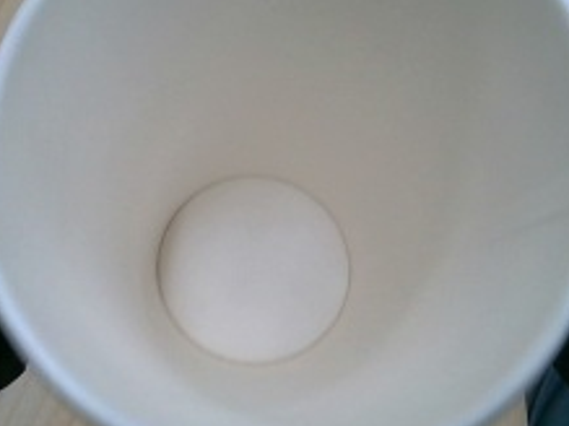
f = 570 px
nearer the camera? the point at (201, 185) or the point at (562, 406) The point at (201, 185).
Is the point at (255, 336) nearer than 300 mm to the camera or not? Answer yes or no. Yes.
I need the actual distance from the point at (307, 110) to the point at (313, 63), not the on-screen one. 15 mm.
